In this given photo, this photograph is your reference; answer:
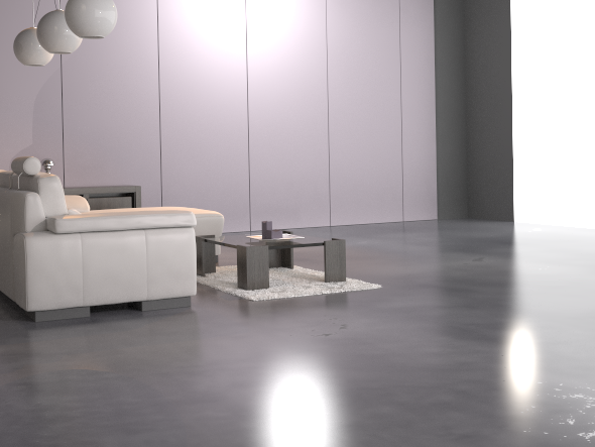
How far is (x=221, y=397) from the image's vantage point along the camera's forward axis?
317 centimetres

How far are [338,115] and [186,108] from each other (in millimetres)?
1841

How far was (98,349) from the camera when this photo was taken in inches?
157

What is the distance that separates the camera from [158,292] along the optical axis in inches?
194

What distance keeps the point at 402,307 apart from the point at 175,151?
498cm

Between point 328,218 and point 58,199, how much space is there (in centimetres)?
557

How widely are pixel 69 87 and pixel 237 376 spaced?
6038 mm

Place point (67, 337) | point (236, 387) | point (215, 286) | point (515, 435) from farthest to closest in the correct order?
point (215, 286), point (67, 337), point (236, 387), point (515, 435)

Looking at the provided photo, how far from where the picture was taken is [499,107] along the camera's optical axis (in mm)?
10479

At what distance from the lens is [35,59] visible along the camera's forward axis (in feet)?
22.1

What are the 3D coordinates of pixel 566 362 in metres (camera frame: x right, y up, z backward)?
(1.06, -0.55, -3.55)

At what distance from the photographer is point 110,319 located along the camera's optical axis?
15.4 feet

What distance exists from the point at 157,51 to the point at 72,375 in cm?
616

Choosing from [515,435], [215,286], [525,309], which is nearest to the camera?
[515,435]

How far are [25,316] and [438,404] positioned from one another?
2657mm

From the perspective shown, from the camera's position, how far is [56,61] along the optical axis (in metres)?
8.72

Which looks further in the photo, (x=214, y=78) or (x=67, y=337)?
(x=214, y=78)

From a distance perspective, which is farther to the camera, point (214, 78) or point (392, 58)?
point (392, 58)

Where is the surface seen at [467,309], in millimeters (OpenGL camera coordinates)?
(903, -453, -4777)

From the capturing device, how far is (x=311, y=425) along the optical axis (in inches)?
111

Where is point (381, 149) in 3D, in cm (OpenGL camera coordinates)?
(99, 87, -1050)

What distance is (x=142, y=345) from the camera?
404 cm
